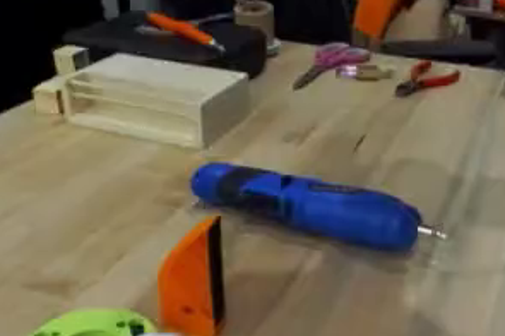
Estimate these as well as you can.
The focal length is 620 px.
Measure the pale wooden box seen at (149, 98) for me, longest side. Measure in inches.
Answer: 8 inches.
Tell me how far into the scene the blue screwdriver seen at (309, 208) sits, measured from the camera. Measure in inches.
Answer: 20 inches.
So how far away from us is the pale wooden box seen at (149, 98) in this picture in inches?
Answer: 27 inches.
